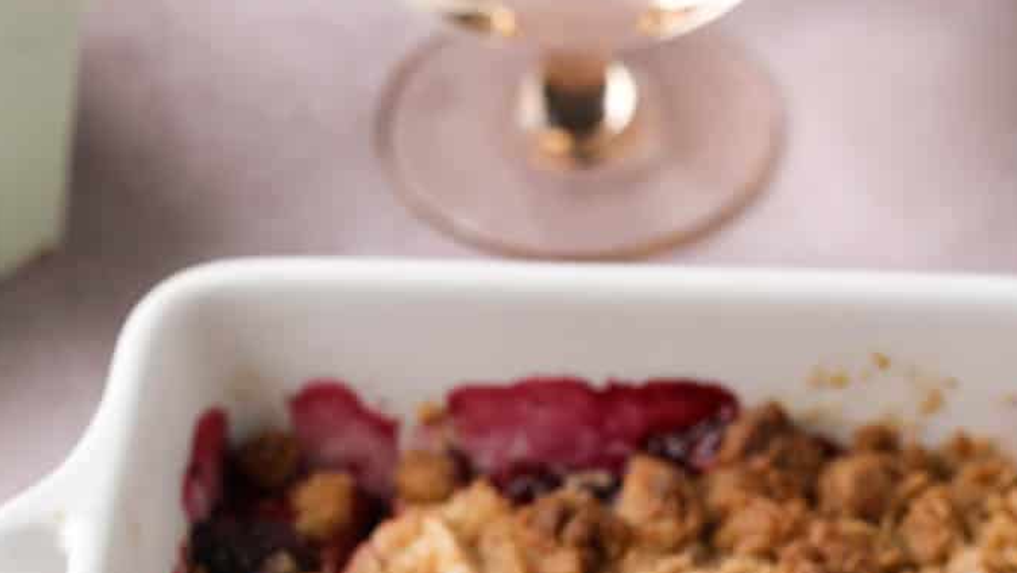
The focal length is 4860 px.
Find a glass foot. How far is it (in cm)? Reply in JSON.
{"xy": [580, 143], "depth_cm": 85.8}
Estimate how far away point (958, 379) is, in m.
0.75
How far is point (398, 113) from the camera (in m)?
0.87
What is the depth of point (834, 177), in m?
0.86
